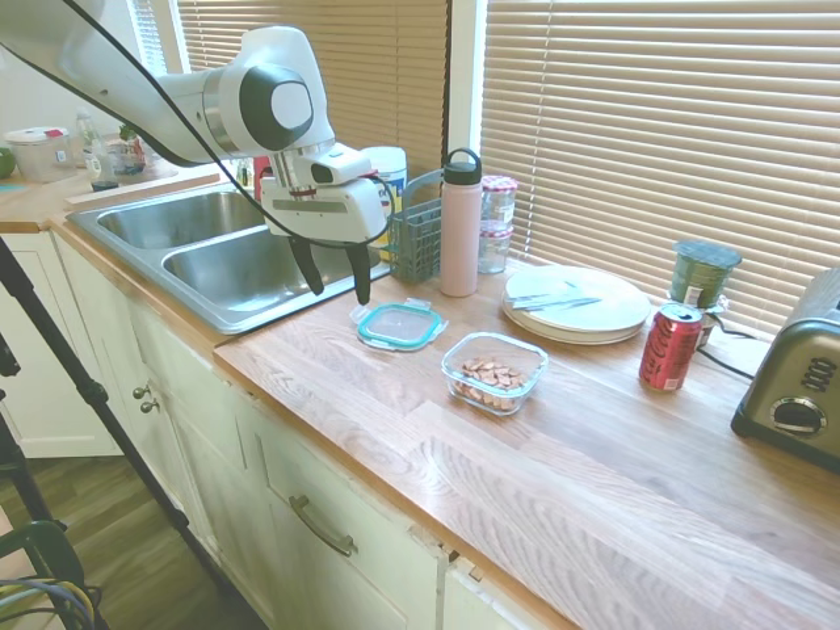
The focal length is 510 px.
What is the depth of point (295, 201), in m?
0.70
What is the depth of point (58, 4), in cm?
33.6
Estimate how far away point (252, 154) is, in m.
0.56
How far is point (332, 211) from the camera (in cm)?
66.3
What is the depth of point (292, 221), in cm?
71.9
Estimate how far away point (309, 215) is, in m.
0.69
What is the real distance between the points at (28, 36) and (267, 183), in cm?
36.4
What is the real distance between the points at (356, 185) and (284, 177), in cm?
9.7
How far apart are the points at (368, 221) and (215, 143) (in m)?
0.19
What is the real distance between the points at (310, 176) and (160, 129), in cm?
16.7
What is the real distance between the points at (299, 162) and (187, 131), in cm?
12.8
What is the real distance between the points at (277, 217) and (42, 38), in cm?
38.5
